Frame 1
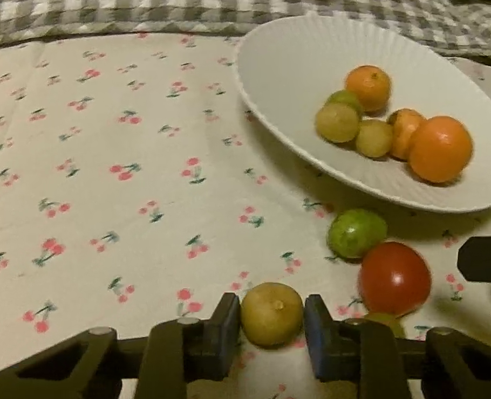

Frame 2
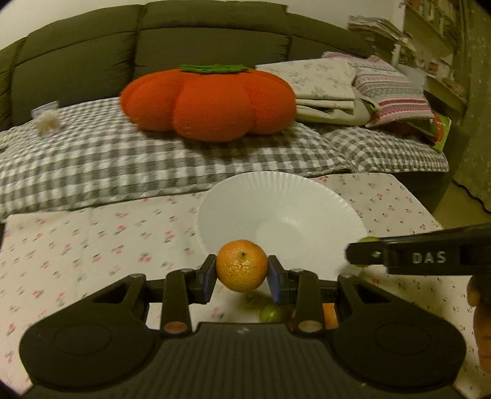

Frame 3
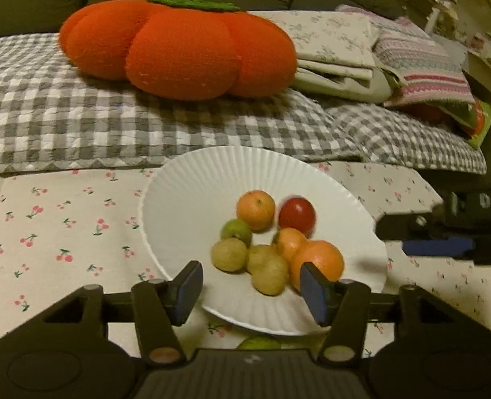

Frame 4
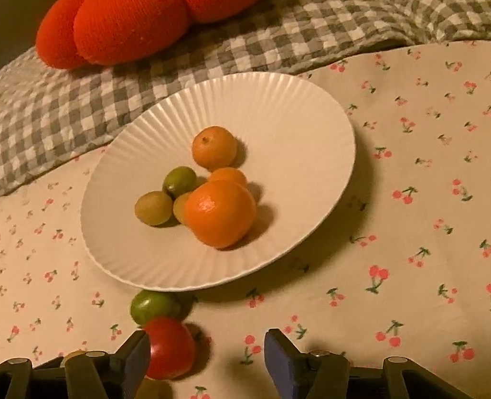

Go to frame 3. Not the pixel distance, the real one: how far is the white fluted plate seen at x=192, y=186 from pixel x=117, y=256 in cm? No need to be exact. 9 cm.
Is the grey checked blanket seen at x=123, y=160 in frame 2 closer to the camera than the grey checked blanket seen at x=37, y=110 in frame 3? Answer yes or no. No.
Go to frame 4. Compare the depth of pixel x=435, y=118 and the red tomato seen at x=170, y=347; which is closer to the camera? The red tomato seen at x=170, y=347.
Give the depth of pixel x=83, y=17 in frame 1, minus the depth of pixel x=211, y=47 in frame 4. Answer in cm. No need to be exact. -7 cm.
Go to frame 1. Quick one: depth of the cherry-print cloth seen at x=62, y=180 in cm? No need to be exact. 21 cm.
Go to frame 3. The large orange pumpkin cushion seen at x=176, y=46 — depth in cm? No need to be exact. 28 cm.
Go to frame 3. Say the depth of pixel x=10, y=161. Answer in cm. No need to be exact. 24 cm.
